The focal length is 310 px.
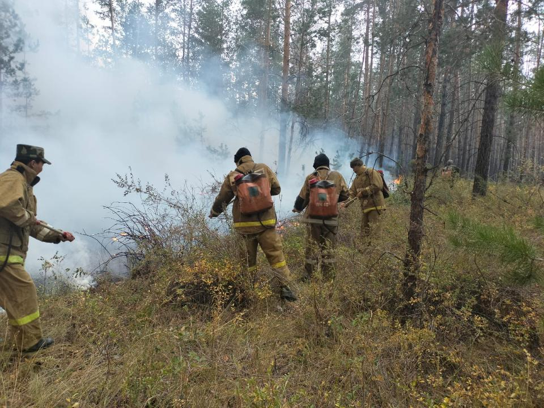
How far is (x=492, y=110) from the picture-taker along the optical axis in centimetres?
785

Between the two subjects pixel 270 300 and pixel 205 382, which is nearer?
pixel 205 382

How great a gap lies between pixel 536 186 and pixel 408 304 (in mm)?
6738

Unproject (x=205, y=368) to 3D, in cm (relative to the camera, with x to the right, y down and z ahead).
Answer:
(-46, 114, 213)

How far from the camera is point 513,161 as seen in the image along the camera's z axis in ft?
91.7

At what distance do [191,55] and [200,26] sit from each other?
254 centimetres

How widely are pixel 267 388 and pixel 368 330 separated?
3.55ft

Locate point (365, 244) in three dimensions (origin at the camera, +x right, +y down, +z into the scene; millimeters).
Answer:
(1128, 490, 3703)

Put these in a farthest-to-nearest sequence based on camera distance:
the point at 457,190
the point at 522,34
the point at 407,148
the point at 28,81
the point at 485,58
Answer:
1. the point at 407,148
2. the point at 28,81
3. the point at 457,190
4. the point at 522,34
5. the point at 485,58

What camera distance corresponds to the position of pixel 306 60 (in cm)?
1608

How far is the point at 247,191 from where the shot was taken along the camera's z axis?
3588mm

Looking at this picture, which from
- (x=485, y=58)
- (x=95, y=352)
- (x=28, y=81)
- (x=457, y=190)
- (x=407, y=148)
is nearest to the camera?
(x=485, y=58)

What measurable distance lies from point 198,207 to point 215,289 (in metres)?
2.10

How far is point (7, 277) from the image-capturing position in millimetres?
2406

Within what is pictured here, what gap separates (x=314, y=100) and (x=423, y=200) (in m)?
12.0

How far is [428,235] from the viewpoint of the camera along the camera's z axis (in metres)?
3.47

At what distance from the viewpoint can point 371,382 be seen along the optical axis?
1.99 meters

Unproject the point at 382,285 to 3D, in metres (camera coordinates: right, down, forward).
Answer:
(1.10, 0.82, 3.05)

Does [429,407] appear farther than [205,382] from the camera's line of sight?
No

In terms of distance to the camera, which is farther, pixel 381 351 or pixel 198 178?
pixel 198 178

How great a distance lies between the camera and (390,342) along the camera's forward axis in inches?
90.3

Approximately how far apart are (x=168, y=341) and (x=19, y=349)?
1221 millimetres

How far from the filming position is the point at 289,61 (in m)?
14.0
